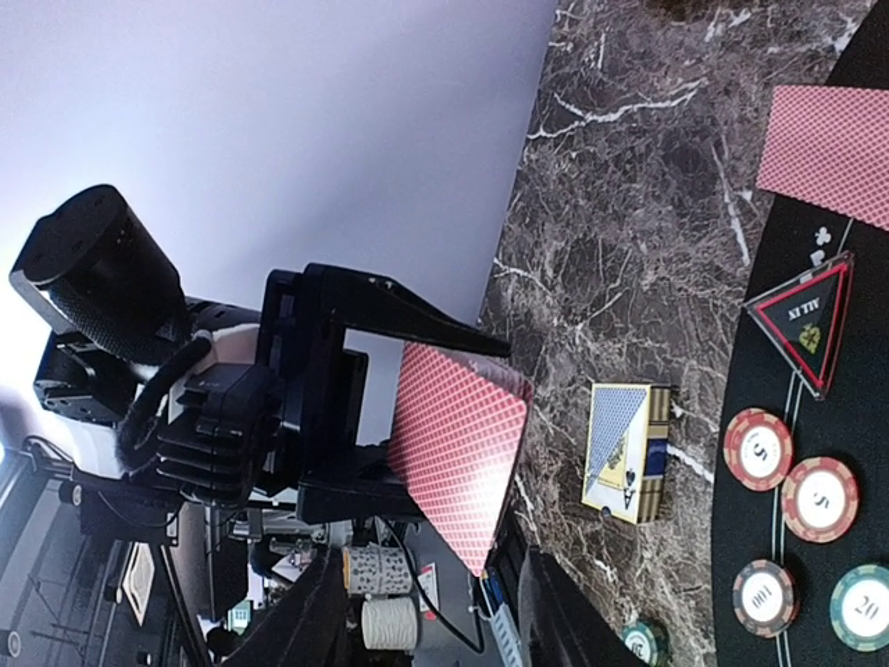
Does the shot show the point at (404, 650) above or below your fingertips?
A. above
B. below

B.

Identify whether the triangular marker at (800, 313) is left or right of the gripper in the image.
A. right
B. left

A.

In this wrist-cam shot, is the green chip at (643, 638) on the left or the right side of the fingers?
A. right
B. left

A.

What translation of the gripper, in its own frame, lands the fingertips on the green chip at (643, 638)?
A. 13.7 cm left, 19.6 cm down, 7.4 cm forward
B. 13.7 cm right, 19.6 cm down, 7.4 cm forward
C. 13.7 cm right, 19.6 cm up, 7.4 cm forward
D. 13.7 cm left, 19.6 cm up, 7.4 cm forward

B.

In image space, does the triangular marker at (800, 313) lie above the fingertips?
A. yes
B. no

A.

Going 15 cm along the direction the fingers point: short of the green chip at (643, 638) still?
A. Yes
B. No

B.

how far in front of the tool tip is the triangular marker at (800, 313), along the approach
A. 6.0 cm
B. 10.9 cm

B.

